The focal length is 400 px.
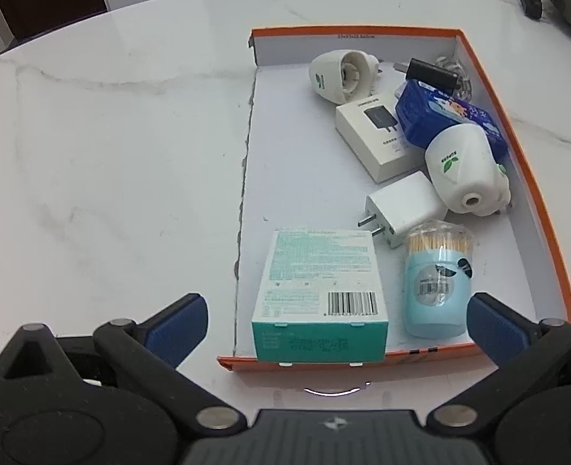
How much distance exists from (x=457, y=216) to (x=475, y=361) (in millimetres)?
119

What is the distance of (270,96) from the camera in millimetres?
396

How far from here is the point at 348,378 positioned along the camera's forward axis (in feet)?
0.835

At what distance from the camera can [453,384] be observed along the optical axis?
0.242m

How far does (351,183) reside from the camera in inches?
13.09

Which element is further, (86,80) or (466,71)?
(86,80)

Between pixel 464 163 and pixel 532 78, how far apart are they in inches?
10.21

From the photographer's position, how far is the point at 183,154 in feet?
1.209

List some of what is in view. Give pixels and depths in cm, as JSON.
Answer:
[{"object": "white charger", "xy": [407, 210], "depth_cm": 28.4}, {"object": "teal carton", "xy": [320, 296], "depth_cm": 21.7}, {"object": "light-blue toothpick jar", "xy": [438, 284], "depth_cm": 23.4}, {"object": "blue pack", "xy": [443, 115], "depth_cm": 28.1}, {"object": "orange-rimmed shallow box", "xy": [517, 160], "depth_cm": 28.3}, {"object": "white carton", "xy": [372, 139], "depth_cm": 32.1}]

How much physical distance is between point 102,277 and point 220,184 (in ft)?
0.422

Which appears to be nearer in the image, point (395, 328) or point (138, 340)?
point (138, 340)

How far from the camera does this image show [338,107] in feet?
1.128

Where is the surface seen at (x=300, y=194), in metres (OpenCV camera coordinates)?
(0.012, -0.031, 0.331)

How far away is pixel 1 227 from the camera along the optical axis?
1.144ft

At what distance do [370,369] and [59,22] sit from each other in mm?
2594

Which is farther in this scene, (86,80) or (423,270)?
(86,80)

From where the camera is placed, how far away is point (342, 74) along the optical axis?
35.0 centimetres

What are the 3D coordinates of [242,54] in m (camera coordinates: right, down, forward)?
(-0.056, -0.208, 0.445)
